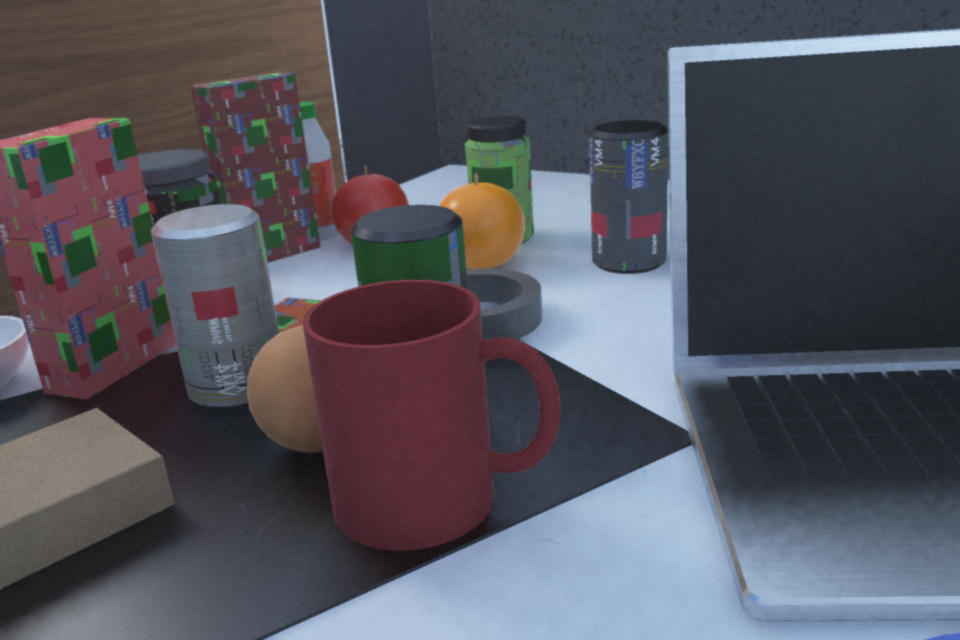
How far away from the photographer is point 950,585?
0.35 meters

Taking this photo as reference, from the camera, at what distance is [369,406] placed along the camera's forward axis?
387 millimetres

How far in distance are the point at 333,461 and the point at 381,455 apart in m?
0.03

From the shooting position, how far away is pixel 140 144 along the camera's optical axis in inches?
40.59

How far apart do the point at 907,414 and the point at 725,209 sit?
15.6 cm

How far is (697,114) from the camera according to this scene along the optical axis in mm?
521

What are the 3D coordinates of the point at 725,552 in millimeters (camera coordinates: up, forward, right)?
(-107, 397, 113)

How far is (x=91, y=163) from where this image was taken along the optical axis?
0.58 meters

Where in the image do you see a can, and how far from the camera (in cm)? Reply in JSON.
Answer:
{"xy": [629, 195], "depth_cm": 72.1}

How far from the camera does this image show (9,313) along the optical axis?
92.7 centimetres

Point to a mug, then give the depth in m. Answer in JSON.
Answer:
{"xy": [413, 410], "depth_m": 0.388}

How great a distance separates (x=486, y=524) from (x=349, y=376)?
4.28 inches

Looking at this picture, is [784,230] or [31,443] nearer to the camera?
[31,443]

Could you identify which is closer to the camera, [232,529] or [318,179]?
[232,529]

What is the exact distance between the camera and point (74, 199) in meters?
0.57

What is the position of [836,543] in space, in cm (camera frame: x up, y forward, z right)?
(-9.9, 38.4, 15.8)

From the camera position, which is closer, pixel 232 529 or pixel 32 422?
pixel 232 529

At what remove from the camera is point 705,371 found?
54.6 centimetres

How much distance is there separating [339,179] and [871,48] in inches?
37.14
